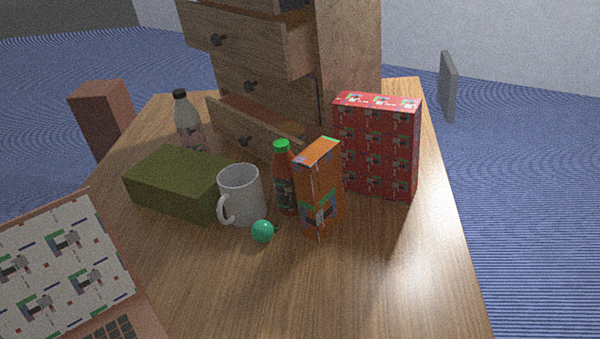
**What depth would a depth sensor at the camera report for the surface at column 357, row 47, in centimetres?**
About 83.9 cm

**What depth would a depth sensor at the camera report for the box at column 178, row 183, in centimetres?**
About 87.5 cm

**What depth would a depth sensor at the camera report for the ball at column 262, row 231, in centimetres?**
About 79.4 cm

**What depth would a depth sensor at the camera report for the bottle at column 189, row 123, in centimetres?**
About 97.8 cm

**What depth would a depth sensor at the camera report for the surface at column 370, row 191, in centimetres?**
About 88.1 cm

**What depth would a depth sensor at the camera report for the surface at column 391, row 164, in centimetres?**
About 81.9 cm

